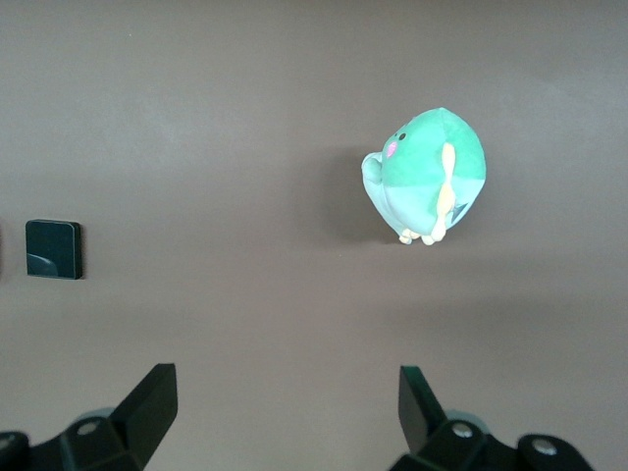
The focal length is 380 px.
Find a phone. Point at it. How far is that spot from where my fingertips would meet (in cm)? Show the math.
Where the fingertips would meet: at (291, 375), depth ≈ 16.4 cm
Phone: at (52, 250), depth ≈ 55.2 cm
Ahead = object depth - fingertip depth = 55.2 - 16.4 = 38.8 cm
Right of the fingertips ≈ -37.7 cm
Down from the fingertips ≈ -4.0 cm
Distance = √(ahead² + right² + down²) = √(38.8² + (-37.7)² + (-4.0)²) = 54.2 cm
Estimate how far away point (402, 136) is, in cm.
38.2
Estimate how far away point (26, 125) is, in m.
0.540
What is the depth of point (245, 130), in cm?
53.4
